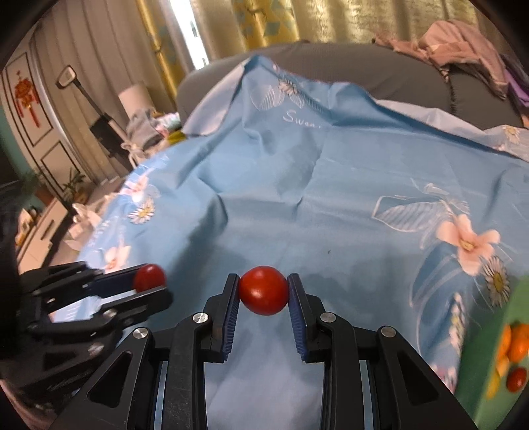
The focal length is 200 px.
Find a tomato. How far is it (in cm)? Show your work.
Location: (263, 288)
Edge pixels: (248, 271), (280, 310)
Size in the image = √((280 − 248)² + (310 − 271)²) = 50 px
Physical size ≈ 2.8 cm
Depth = focal length × physical size / size in the image = 200 × 2.8 / 50 = 11.2 cm
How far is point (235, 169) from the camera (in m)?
0.329
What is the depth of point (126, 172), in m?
1.444
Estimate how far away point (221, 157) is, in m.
0.371
